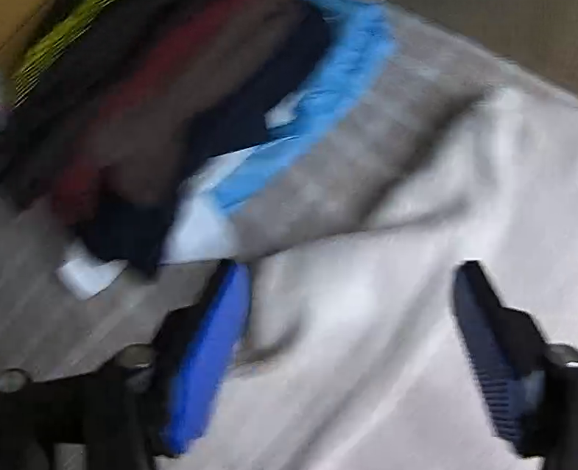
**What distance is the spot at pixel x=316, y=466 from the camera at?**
0.202 metres from the camera.

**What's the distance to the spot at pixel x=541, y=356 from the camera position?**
Looks like 0.076 metres.

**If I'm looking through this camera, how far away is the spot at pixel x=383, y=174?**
Roughly 0.247 metres from the viewpoint.

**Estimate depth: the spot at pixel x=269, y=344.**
0.236 metres, roughly.

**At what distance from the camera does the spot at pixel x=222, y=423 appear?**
The spot at pixel x=222, y=423 sits about 0.228 metres away.

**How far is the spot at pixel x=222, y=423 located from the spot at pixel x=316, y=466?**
Estimated: 0.055 metres.

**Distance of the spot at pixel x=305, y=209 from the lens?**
About 0.257 metres from the camera.

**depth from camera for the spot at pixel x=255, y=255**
Around 0.259 metres.

